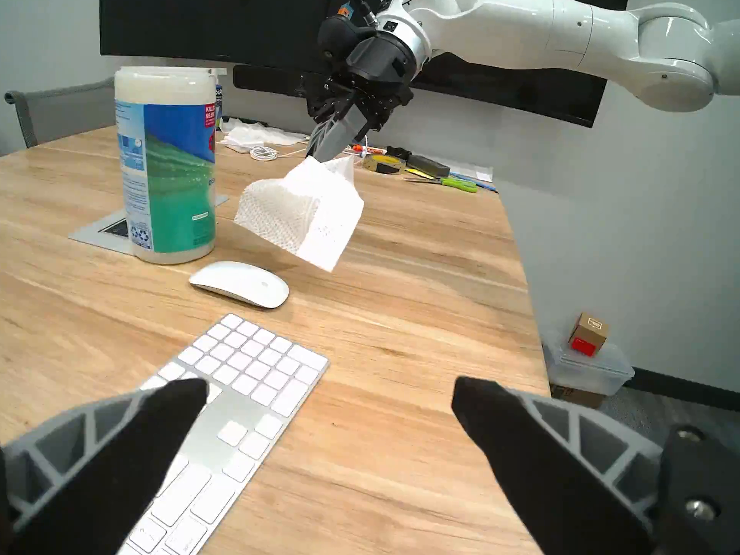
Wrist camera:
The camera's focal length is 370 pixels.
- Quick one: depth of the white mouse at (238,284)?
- About 39.9 centimetres.
